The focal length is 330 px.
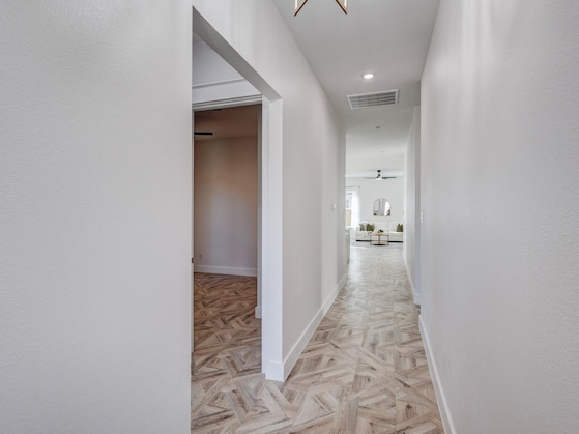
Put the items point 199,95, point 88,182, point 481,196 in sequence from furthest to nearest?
point 199,95, point 481,196, point 88,182

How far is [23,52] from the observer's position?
70 centimetres

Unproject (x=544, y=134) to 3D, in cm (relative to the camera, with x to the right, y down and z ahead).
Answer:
(55, -18, 73)

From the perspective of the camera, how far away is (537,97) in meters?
0.76

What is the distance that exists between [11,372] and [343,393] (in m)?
1.97

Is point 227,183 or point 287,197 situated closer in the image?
point 287,197

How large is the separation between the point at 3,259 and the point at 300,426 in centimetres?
174

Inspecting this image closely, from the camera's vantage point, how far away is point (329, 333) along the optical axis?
3.28 metres

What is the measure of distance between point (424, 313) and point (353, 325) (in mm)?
728

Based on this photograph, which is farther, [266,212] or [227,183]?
[227,183]

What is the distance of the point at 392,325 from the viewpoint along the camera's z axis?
137 inches

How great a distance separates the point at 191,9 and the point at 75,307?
1.14 m

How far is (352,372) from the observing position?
2.48 metres

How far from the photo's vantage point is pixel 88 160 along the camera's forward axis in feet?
2.80

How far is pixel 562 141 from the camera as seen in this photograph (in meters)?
0.65

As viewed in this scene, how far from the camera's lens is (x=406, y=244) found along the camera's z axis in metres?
7.01

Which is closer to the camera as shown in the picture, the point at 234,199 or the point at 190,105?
the point at 190,105

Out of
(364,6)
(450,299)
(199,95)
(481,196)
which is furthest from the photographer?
(199,95)

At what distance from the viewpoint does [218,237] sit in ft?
21.2

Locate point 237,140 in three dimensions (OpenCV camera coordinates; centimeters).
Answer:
(-99, -147, 632)

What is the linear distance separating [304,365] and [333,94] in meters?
2.92

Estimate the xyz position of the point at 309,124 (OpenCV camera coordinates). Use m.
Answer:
(0.18, -0.87, 3.12)

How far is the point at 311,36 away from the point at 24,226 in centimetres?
249
